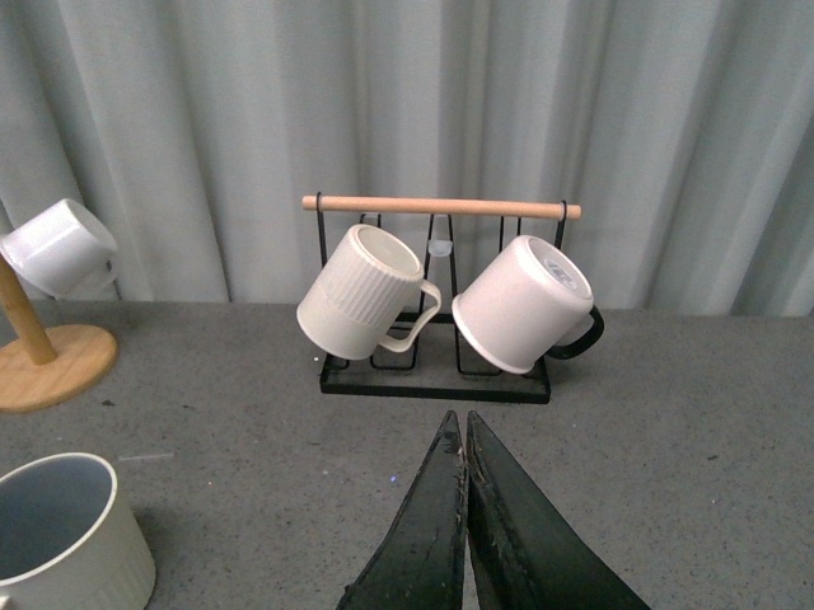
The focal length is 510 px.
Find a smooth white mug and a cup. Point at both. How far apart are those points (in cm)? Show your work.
Smooth white mug: pixel (64, 247), depth ≈ 44.8 cm
Cup: pixel (372, 278), depth ≈ 40.8 cm
Offset in the image plane ≈ 28.0 cm
Depth offset = 44.8 - 40.8 = 4.0 cm
Straight-line distance = √(offset in the image plane² + depth offset²) = √(28.0² + 4.0²) = 28.3 cm
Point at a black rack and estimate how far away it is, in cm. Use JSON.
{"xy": [388, 374], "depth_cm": 51.9}
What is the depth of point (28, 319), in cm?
48.9
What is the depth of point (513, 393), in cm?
48.3
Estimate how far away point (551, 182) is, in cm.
55.8
